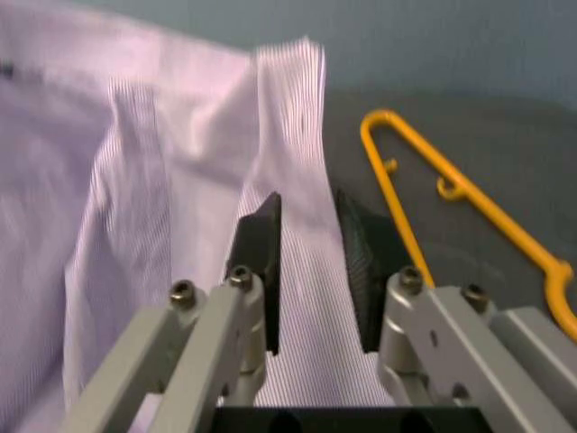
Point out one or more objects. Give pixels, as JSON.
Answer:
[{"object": "yellow hanger", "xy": [451, 194]}]

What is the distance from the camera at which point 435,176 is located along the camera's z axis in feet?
1.056

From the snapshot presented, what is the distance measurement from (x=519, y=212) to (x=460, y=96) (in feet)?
0.617

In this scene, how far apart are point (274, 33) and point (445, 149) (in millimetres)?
277

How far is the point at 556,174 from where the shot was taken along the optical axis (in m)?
0.303

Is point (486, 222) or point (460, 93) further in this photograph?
point (460, 93)

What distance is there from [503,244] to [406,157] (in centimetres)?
12.0

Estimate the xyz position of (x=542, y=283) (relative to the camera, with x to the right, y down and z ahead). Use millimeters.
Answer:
(214, 41, 241)

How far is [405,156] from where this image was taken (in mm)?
344

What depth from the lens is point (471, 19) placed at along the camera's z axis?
0.363 metres

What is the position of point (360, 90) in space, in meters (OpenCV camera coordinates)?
(0.117, -0.149, 0.456)

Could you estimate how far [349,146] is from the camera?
1.225 ft

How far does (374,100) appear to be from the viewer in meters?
0.429

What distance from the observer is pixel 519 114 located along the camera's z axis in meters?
0.364

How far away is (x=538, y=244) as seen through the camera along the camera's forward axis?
252 millimetres

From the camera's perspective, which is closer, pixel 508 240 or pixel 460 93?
pixel 508 240

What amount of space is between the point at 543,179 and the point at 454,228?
112mm
